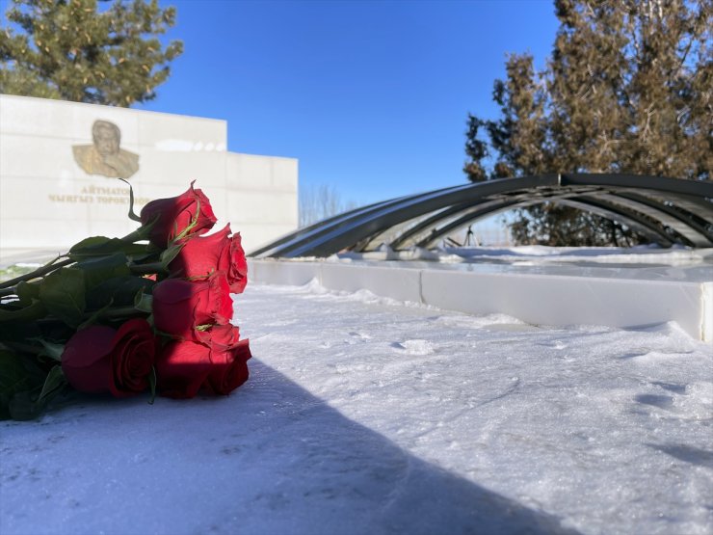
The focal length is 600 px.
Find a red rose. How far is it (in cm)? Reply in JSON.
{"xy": [110, 359], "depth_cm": 37.5}
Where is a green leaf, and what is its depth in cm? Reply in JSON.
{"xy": [104, 248], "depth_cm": 41.4}
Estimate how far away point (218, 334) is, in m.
0.408
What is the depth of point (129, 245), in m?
0.422
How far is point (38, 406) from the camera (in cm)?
38.9
